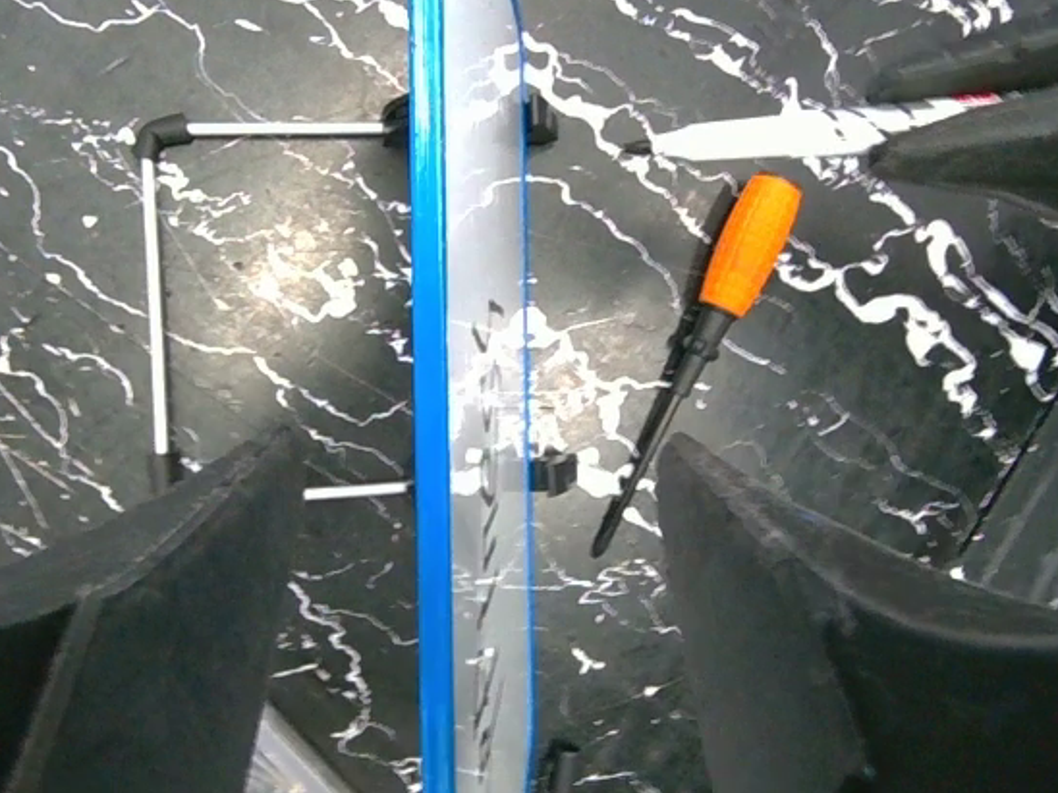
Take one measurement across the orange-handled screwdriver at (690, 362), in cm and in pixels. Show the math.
Actual size ~ 18.4 cm
Edge pixels: (594, 556), (782, 180)
Size in pixels = sqrt((782 - 594)**2 + (556 - 180)**2) = 420 px
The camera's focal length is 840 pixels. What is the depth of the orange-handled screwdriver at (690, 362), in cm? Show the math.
Depth = focal length * actual size / size in pixels = 840 * 18.4 / 420 = 36.8 cm
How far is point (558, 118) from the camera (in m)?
0.367
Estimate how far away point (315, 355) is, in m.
0.349
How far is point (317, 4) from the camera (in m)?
0.347
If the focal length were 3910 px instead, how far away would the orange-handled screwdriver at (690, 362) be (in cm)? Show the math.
Depth = focal length * actual size / size in pixels = 3910 * 18.4 / 420 = 171.3 cm
